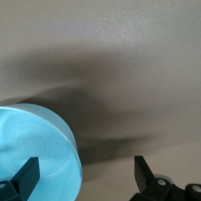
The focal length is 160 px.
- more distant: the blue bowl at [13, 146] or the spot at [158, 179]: the blue bowl at [13, 146]
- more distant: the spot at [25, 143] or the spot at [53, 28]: the spot at [25, 143]
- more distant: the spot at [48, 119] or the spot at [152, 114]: the spot at [152, 114]
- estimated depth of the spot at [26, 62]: 15.2 centimetres
